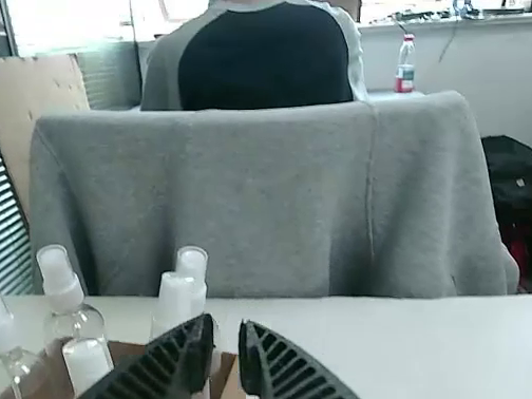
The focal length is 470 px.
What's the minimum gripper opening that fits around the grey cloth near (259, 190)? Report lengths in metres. I'd estimate 0.196 metres.
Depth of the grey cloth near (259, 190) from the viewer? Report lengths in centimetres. The camera is 47.4 centimetres from the grey cloth near (259, 190).
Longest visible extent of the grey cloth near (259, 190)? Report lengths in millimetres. 476 millimetres end to end.
